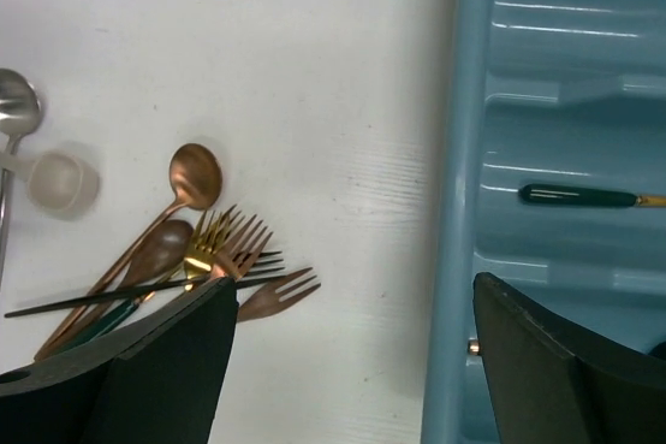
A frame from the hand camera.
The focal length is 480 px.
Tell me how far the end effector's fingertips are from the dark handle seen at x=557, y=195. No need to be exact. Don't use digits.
Ten inches
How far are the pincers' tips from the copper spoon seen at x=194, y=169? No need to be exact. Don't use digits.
Ten inches
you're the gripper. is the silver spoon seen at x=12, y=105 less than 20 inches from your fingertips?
Yep
